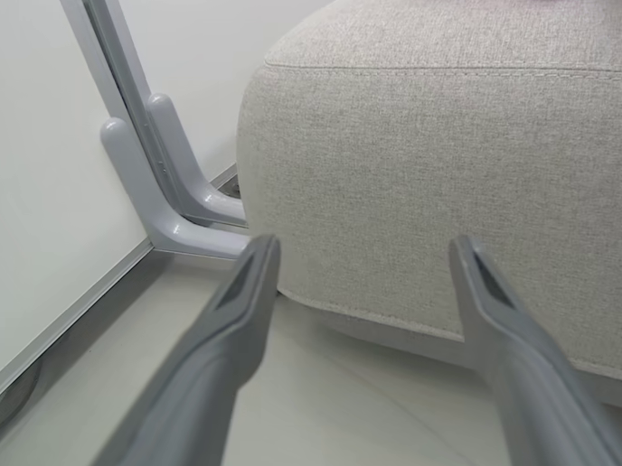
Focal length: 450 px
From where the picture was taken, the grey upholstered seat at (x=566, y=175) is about 24.2 centimetres away.
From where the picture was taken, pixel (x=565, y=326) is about 29.8 centimetres away.
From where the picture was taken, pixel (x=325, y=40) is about 33.4 centimetres away.
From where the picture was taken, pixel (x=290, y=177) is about 35.4 centimetres away.
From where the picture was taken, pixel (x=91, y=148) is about 55.4 centimetres away.
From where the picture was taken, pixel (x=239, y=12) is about 73.4 centimetres away.
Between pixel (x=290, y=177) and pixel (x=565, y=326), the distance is 23.5 centimetres.
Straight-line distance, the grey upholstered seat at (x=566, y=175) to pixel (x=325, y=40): 20.2 centimetres.
